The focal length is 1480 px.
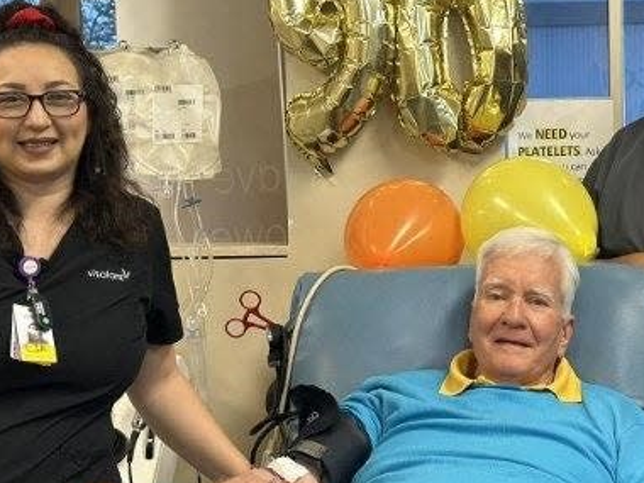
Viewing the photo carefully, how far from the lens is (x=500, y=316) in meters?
2.39

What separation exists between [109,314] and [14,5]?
0.47 meters

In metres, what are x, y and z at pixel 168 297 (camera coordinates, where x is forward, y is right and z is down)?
(2.22, -0.23, 0.08)

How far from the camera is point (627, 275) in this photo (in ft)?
8.23

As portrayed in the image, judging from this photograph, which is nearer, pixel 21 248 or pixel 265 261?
pixel 21 248

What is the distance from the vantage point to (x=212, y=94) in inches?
118

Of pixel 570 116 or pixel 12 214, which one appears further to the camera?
pixel 570 116

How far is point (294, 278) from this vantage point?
3.15 m

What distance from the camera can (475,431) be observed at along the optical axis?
233 centimetres

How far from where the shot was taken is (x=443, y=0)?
2.99 m

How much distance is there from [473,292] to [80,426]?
0.79 meters

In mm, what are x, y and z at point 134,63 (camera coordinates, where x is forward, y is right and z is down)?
(2924, -366, -349)

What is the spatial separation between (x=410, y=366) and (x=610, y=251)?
437mm

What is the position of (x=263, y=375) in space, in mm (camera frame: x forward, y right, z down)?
(3124, -121, 279)

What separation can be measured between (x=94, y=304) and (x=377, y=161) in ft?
3.84

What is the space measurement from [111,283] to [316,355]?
0.62 metres

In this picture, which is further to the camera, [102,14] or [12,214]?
[102,14]

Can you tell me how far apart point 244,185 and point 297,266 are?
1.15 meters

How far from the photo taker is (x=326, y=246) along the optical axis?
3158 mm

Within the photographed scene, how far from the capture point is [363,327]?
103 inches

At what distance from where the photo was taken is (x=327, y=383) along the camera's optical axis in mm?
2610

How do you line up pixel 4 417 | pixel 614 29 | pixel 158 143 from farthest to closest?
pixel 614 29
pixel 158 143
pixel 4 417

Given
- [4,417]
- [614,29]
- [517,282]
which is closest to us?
[4,417]
